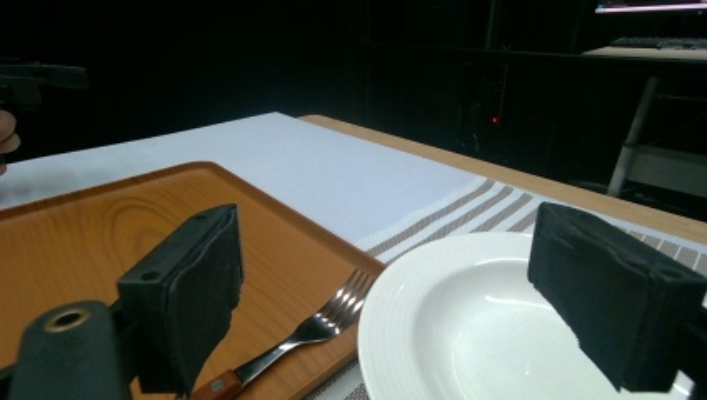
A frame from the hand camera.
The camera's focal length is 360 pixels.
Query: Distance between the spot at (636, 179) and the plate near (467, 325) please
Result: 159.4 centimetres.
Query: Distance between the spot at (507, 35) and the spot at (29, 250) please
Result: 172.8 centimetres.
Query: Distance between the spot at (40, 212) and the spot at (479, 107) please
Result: 178.5 centimetres.
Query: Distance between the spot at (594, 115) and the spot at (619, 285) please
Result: 175.5 centimetres.
